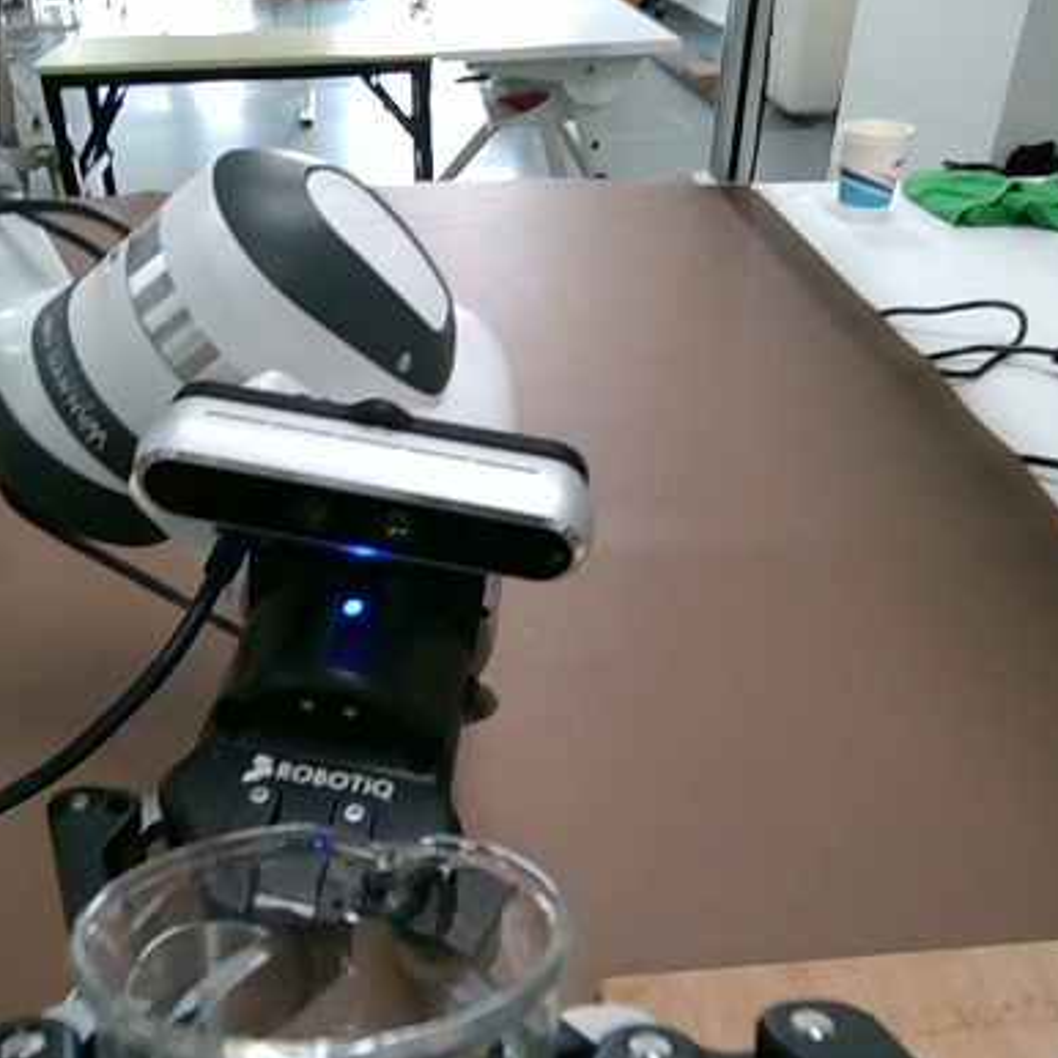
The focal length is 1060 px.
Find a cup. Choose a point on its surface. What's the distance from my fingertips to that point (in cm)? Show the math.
Where the fingertips would meet: at (372, 952), depth ≈ 16.4 cm
Cup: at (322, 1007), depth ≈ 14.1 cm
Forward = object depth - fingertip depth = 14.1 - 16.4 = -2.3 cm
Right of the fingertips ≈ -0.5 cm
Down from the fingertips ≈ -0.1 cm
Distance = sqrt(forward^2 + right^2 + down^2) = sqrt((-2.3)^2 + (-0.5)^2 + (-0.1)^2) = 2.4 cm
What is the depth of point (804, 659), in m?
0.512
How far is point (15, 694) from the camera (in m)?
0.501
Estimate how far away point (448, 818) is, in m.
0.244
